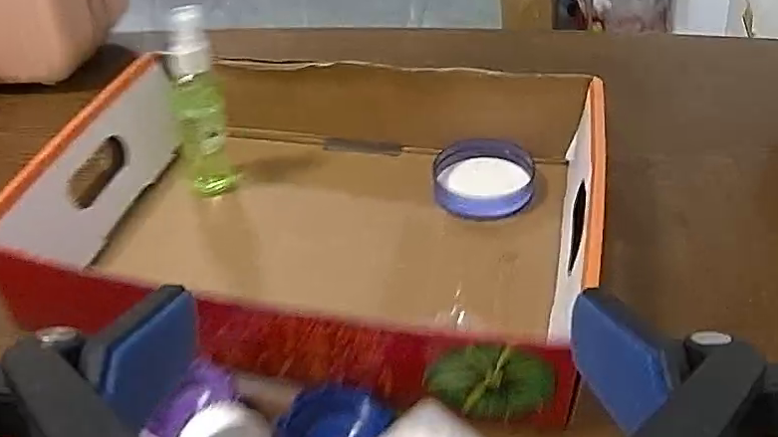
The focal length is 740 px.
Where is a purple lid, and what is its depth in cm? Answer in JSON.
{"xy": [482, 177], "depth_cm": 48.6}
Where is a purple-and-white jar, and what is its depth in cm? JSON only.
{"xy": [212, 431], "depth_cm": 29.3}
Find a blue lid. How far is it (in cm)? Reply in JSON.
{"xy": [331, 420], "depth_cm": 31.9}
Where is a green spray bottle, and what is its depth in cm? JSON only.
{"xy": [201, 123], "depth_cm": 47.3}
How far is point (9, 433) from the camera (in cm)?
8.2
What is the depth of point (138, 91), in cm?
52.0
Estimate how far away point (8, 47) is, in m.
0.625
